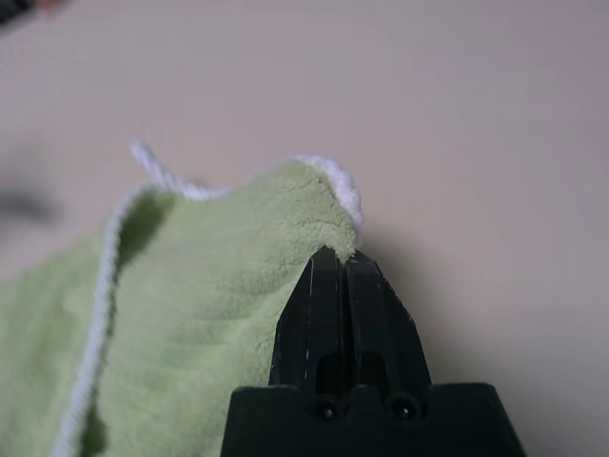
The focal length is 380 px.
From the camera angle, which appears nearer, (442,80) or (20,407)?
(20,407)

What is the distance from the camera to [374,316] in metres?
0.089

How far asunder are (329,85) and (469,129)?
5.33 inches

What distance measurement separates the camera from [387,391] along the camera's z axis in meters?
0.071

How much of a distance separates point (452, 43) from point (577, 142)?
0.164 meters

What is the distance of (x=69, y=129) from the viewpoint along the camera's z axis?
368 millimetres

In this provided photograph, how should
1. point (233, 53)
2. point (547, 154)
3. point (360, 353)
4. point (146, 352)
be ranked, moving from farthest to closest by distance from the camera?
point (233, 53) > point (547, 154) > point (146, 352) > point (360, 353)

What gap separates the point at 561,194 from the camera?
0.832ft

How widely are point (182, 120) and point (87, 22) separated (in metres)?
0.309

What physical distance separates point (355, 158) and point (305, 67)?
0.471 feet

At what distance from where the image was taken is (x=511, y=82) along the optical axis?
0.329 m

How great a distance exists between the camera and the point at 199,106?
0.366 m

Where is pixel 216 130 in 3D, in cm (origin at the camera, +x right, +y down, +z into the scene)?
(-7.6, -8.8, 34.0)

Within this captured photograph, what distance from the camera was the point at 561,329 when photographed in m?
0.203

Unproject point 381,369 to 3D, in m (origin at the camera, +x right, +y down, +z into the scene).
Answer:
(0.017, 0.030, 0.078)

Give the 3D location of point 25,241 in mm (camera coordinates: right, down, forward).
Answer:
(-211, 10, 286)

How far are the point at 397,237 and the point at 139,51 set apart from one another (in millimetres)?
392

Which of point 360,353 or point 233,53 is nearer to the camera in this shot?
point 360,353

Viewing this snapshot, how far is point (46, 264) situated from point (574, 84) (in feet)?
1.443

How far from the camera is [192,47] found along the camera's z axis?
0.439 m

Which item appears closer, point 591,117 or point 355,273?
point 355,273

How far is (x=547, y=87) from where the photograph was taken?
0.320 m

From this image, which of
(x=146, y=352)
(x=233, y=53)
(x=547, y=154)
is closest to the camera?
(x=146, y=352)
